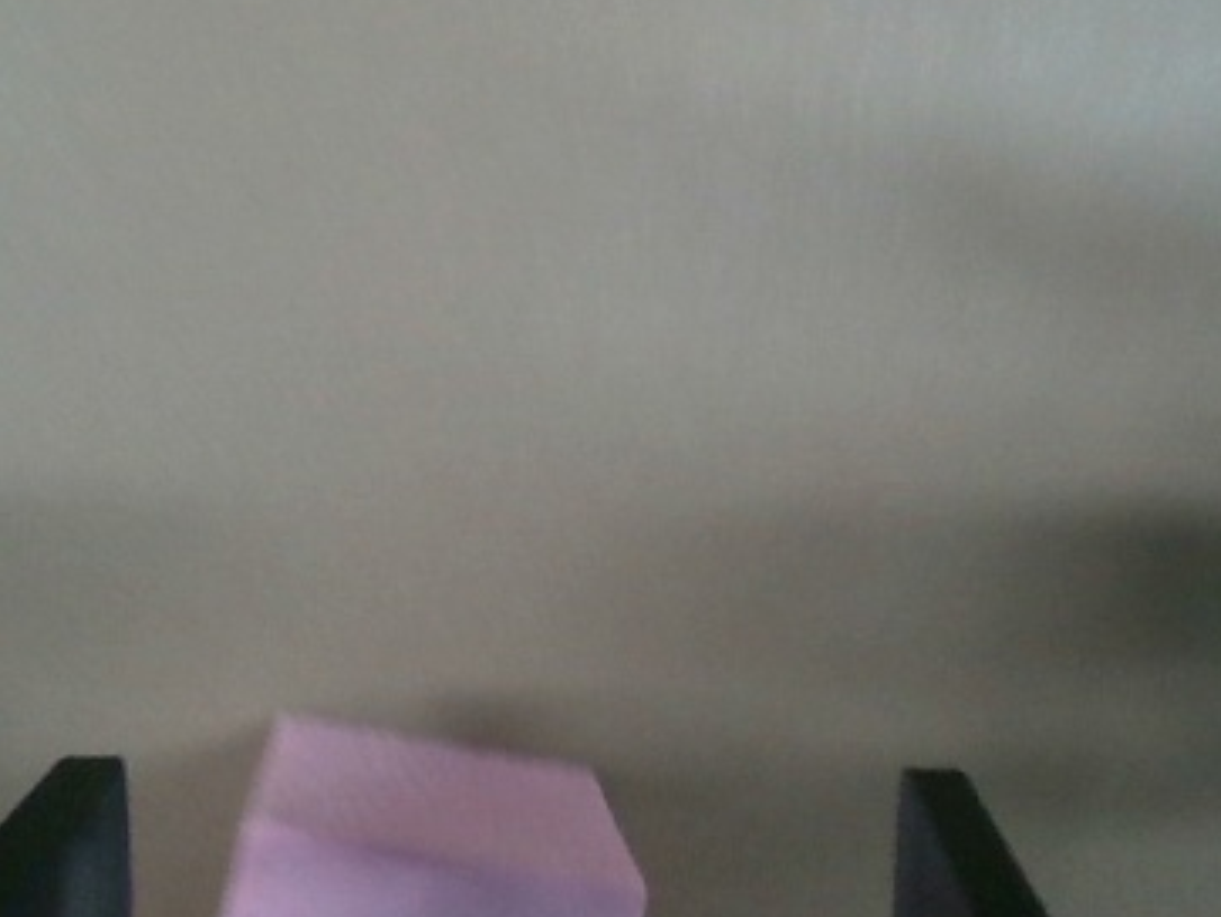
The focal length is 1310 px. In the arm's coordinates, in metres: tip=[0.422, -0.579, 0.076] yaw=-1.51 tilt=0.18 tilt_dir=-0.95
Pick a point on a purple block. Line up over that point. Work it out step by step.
Purple block: at (433, 911)
Where the gripper would land: (475, 669)
Offset right in the image ≈ -0.010 m
Offset up in the image ≈ -0.021 m
Image right, in the arm's axes = (cos(yaw), sin(yaw)) = (cos(-1.51), sin(-1.51)) = (0.061, -0.998)
Image up, in the arm's axes = (-sin(yaw), cos(yaw)) = (0.998, 0.061)
Move = offset right × image right + offset up × image up = -0.010 × (0.061, -0.998) + (-0.021) × (0.998, 0.061) = (-0.022, 0.009) m
Goal = tip + move = (0.422, -0.579) + (-0.022, 0.009) = (0.400, -0.570) m
Distance to move = √((-0.022)² + 0.009²) = 0.024 m
Lined up before the move (within 0.02 m)? 0.024 ≥ 0.02, so no
